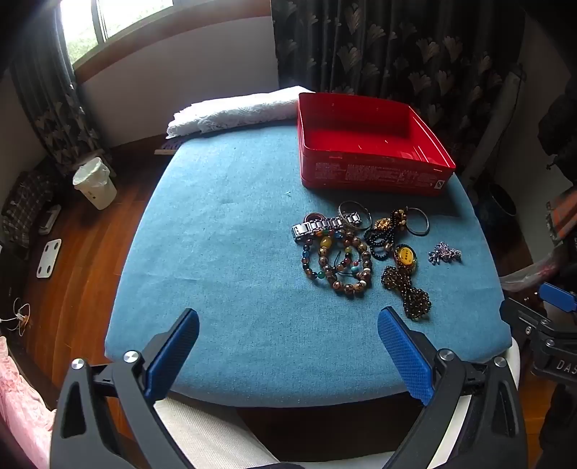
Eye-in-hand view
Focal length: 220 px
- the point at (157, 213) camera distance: 30.1 cm
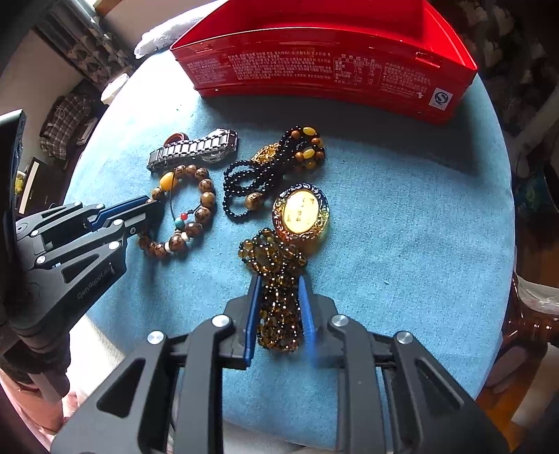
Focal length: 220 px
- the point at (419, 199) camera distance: 12.1 cm
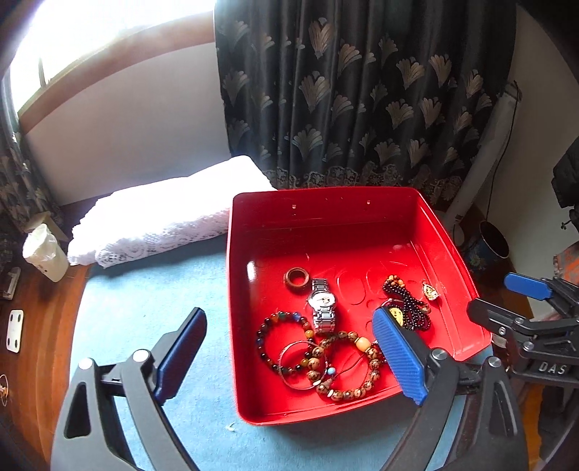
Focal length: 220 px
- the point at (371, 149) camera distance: 86.9 cm
